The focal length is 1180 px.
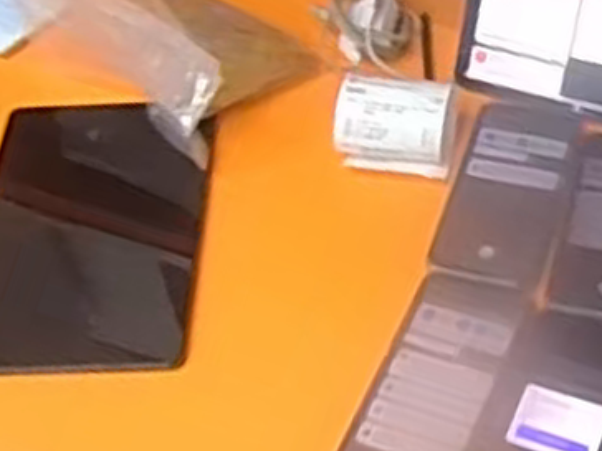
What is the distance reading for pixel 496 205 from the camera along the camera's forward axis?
0.845m

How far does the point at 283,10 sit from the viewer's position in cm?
118.1

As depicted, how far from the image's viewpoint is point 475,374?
2.485 ft

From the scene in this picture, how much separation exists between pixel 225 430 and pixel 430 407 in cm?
21.6

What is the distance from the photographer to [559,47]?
2.959 ft

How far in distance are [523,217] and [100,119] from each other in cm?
44.0

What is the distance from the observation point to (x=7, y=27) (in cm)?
105.2

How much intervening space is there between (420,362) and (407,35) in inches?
12.86

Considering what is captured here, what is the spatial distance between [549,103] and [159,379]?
1.216ft

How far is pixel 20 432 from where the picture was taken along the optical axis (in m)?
0.858

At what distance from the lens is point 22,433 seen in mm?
858

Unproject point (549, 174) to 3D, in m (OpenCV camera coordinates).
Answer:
(0.184, -0.038, 0.859)

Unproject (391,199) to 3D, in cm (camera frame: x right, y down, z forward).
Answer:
(7.2, -2.1, 94.2)

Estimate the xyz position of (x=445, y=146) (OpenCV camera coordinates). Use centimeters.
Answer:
(11.0, -6.0, 89.3)

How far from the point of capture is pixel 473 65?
0.931 metres

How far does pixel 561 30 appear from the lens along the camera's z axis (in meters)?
0.897

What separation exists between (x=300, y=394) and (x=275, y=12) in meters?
0.433
